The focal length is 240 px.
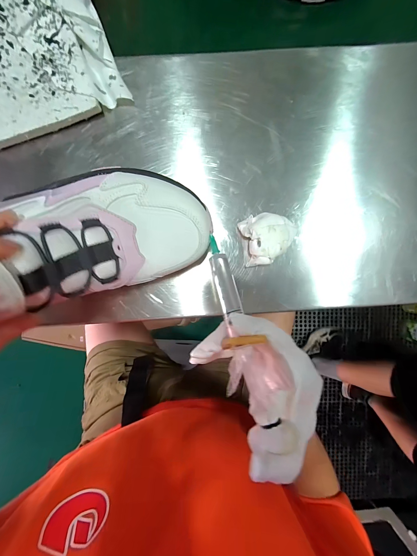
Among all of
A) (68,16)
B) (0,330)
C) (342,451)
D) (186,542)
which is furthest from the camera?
(342,451)

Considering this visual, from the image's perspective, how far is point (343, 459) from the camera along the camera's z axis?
106.4cm

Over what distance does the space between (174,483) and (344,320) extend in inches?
40.94

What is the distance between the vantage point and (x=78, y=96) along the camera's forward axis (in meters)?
0.244

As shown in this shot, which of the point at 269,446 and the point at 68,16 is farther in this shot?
the point at 68,16

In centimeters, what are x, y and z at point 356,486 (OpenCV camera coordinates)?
(67.8, 95.6, 107.7)

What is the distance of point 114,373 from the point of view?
46.2 cm

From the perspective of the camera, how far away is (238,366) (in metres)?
0.178

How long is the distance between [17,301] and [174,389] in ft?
1.009

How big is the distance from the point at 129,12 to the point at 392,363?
133.9 cm

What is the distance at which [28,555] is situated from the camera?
14.7 cm

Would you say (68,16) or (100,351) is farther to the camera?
(100,351)

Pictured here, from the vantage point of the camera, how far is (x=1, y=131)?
24.6 centimetres

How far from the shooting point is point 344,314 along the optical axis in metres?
1.033

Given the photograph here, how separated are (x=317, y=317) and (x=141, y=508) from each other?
3.273 feet

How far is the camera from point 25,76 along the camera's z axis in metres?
0.244

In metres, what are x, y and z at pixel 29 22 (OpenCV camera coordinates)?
(-0.179, -0.257, 0.236)

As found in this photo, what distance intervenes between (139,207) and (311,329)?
3.342 feet

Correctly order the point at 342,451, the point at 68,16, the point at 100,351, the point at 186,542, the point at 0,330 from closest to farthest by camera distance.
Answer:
the point at 0,330 → the point at 186,542 → the point at 68,16 → the point at 100,351 → the point at 342,451

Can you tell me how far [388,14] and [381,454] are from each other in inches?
62.16

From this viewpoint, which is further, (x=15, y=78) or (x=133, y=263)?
(x=15, y=78)

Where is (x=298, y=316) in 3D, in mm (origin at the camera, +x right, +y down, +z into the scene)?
(397, 169, 1037)

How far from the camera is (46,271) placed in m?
0.157
